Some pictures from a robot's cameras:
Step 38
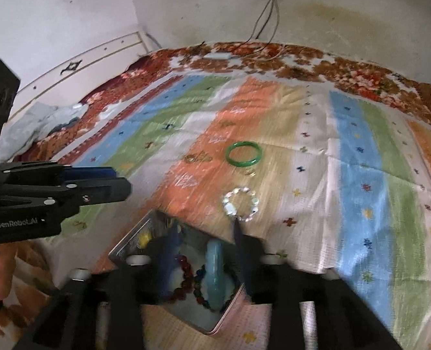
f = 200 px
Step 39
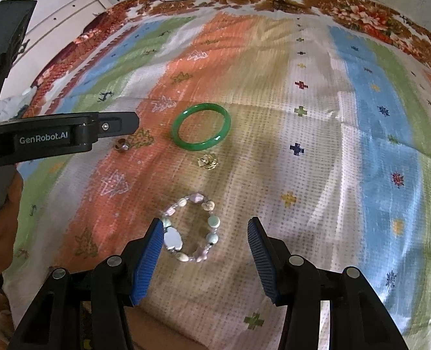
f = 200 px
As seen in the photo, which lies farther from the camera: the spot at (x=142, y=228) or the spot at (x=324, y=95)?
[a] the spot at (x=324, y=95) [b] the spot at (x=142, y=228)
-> [a]
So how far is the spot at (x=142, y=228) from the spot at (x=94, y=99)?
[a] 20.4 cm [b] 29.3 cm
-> [b]
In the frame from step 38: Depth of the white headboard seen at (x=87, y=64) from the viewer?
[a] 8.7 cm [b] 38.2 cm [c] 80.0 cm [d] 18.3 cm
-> [c]
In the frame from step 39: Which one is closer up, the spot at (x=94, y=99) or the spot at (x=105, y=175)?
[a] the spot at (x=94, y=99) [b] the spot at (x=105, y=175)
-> [b]
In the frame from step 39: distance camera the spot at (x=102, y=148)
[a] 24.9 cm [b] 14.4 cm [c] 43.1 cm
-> [a]
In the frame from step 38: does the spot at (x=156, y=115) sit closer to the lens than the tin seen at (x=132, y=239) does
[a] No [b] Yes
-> [a]
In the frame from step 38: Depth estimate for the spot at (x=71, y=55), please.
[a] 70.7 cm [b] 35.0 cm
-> [a]
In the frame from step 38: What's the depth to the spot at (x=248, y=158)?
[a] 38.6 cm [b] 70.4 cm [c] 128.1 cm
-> [a]
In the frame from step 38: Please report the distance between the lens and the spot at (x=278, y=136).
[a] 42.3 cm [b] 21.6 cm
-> [a]
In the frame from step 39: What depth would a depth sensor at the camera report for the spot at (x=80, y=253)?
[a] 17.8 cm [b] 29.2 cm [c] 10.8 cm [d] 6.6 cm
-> [a]
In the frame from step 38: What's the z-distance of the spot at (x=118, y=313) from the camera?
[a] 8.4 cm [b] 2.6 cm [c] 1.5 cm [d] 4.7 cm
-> [d]
